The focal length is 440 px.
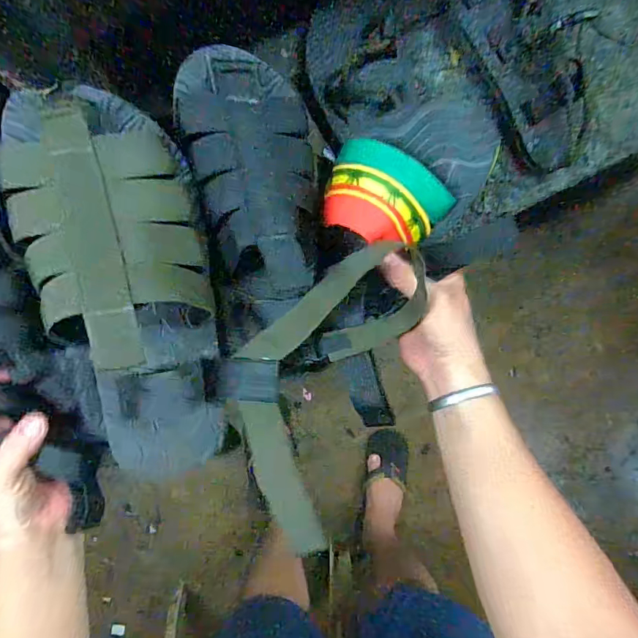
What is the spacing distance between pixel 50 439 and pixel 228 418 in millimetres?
161

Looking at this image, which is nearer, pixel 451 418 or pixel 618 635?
pixel 618 635

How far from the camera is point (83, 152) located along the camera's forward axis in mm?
269

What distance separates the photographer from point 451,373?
381 mm

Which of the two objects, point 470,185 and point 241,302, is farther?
point 470,185

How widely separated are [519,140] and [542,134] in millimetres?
24

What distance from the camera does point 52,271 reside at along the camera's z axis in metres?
0.27

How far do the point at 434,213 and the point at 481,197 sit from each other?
22.8cm

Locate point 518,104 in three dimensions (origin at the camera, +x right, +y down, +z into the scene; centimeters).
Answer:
(23.3, -25.0, 51.8)

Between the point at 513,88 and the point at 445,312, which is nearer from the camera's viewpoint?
the point at 445,312

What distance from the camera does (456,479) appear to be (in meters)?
0.37

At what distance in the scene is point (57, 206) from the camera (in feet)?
0.89

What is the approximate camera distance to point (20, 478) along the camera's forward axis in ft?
1.16

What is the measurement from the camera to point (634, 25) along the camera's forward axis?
21.30 inches

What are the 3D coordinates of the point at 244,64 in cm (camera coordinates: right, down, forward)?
(-5.5, -19.0, 33.1)

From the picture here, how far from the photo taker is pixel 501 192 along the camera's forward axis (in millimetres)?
553

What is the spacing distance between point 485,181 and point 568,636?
0.46 meters

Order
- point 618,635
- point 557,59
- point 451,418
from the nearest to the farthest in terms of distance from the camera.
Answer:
point 618,635 → point 451,418 → point 557,59

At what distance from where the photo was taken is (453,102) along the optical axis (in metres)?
0.54

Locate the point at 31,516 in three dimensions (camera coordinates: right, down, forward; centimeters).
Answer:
(-23.6, 16.2, 36.5)

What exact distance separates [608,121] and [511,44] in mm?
170

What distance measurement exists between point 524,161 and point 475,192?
0.208 feet

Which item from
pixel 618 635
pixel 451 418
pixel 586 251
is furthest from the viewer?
pixel 586 251
